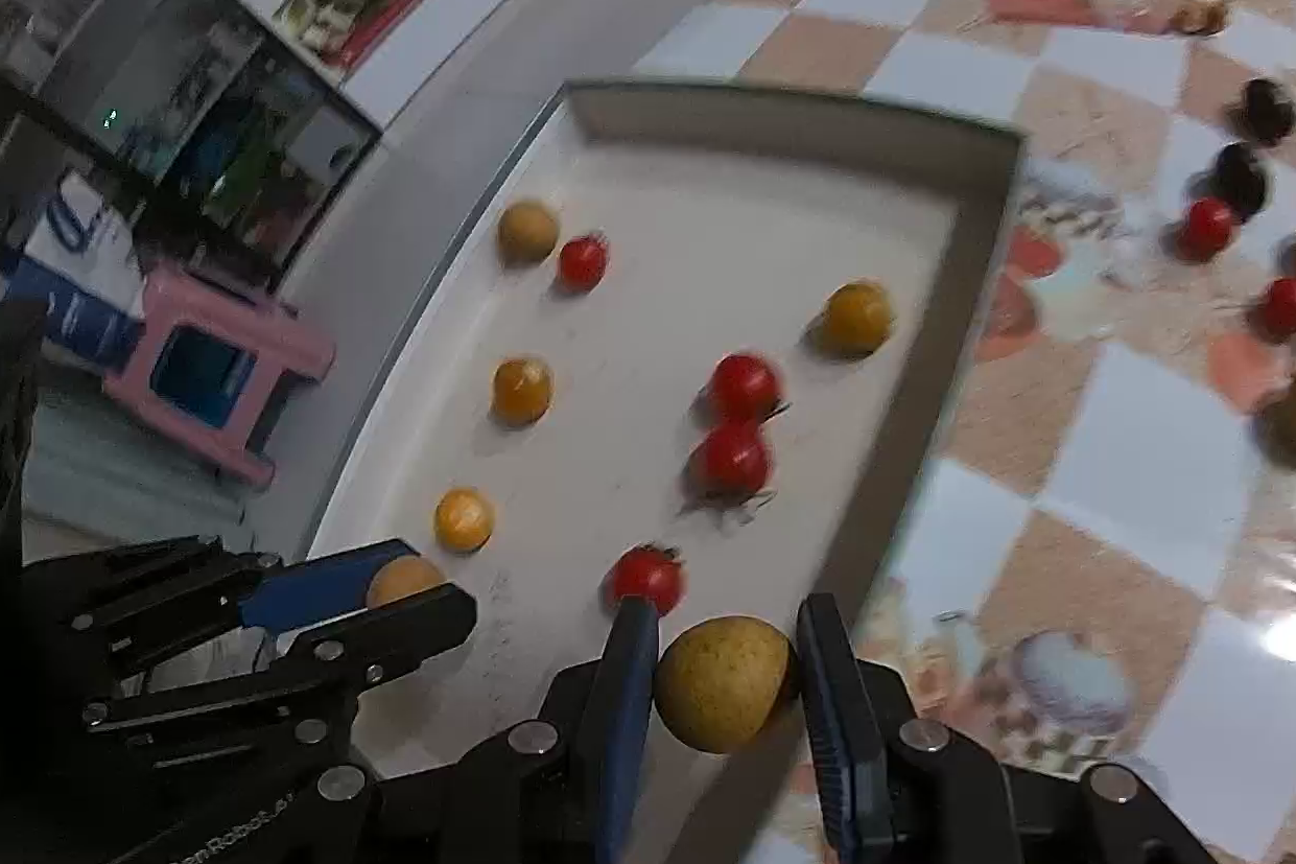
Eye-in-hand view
gripper opening for the yellowish fruit at (719, 681): 2.2 cm
nearer item, the white tray vs the red tomato at (649, 573): the red tomato
